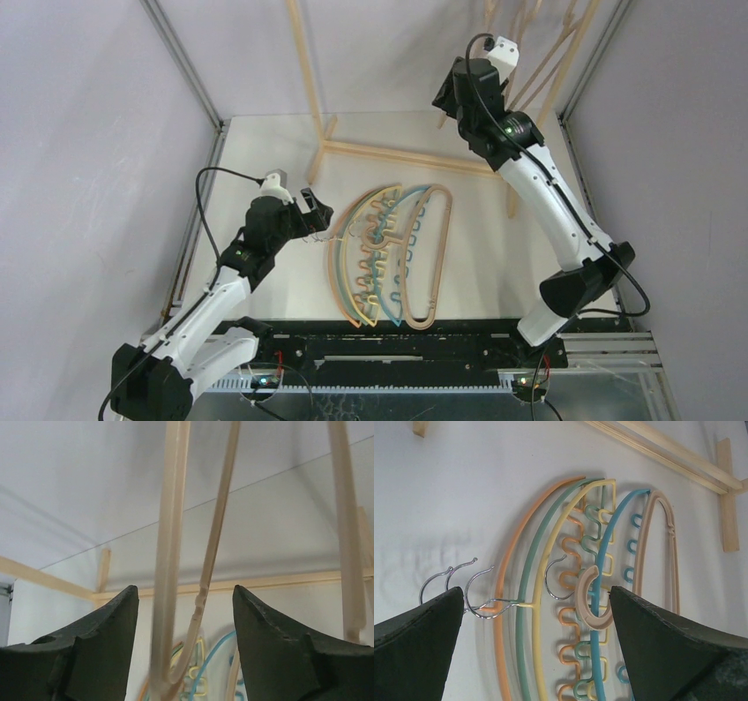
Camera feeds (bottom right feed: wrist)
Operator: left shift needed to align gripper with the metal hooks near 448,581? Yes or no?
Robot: yes
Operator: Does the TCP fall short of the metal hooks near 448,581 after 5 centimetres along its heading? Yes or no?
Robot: yes
